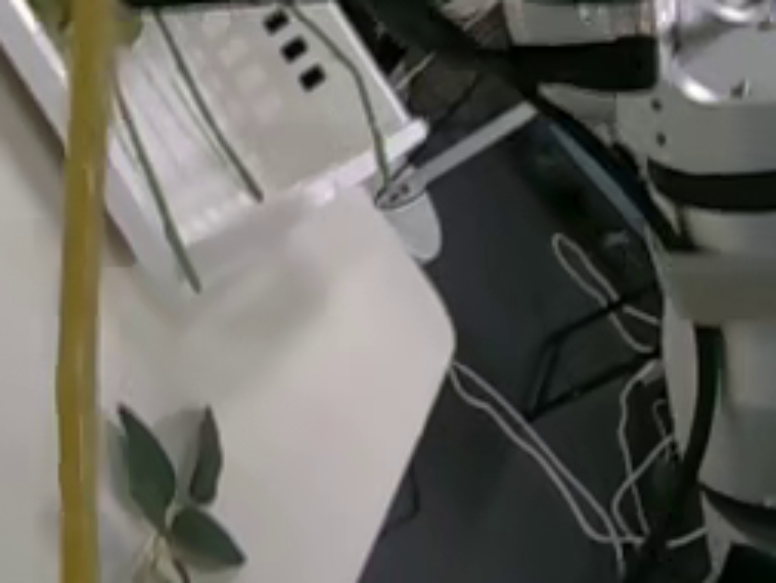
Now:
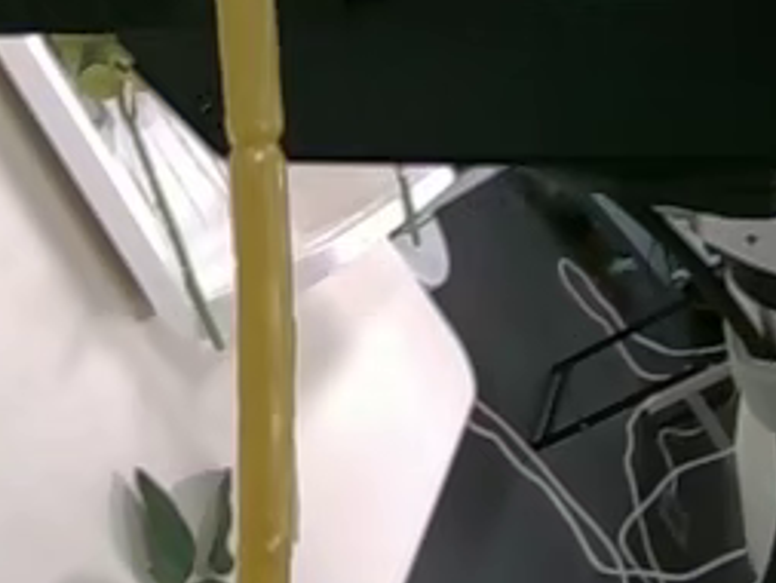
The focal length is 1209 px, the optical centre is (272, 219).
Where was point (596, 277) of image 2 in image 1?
[590, 251]
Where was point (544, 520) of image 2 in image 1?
[537, 489]
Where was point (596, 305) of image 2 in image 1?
[590, 279]
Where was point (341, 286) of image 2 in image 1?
[319, 238]
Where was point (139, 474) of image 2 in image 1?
[121, 408]
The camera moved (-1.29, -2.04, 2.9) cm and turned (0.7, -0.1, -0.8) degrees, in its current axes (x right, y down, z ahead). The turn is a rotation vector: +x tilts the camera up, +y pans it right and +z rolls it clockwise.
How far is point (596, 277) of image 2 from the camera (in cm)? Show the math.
Same point in image 1: (590, 251)
Lens distortion: small
With the camera's turn undone = (590, 251) rotated by (-0.7, 0.1, 0.8) degrees = (592, 270)
Disparity in y = 270 − 277 = -7 px, too small to triangulate
Depth by eye ≈ 427.4 cm
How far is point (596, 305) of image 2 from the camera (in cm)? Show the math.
Same point in image 1: (590, 279)
Lens distortion: small
With the camera's turn undone = (590, 279) rotated by (-0.7, 0.1, 0.8) degrees = (592, 298)
Disparity in y = 298 − 305 = -7 px, too small to triangulate
Depth by eye ≈ 412.7 cm
